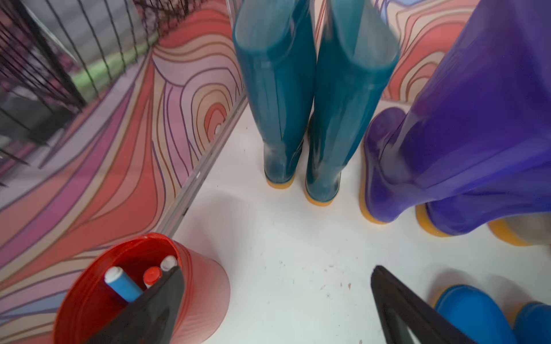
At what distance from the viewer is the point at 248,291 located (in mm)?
295

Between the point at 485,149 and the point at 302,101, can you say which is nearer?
the point at 485,149

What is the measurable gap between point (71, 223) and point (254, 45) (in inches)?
12.55

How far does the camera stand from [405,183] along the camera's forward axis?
223mm

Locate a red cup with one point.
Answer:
(143, 285)

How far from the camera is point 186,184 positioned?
1.412ft

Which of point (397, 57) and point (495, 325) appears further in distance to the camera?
point (495, 325)

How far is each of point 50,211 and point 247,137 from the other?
0.316m

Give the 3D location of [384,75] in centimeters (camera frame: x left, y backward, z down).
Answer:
(-6.7, -11.9, -5.5)

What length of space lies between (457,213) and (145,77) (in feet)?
1.613

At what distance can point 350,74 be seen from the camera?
0.126m

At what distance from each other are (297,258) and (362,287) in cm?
10.3

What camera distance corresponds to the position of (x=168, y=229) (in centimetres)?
35.9

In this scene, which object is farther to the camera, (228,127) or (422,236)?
(228,127)

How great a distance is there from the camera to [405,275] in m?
0.293

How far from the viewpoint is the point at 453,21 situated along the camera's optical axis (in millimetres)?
362

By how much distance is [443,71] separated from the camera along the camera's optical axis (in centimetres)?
18.0

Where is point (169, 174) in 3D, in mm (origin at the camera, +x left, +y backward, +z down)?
(219, -395, 10)
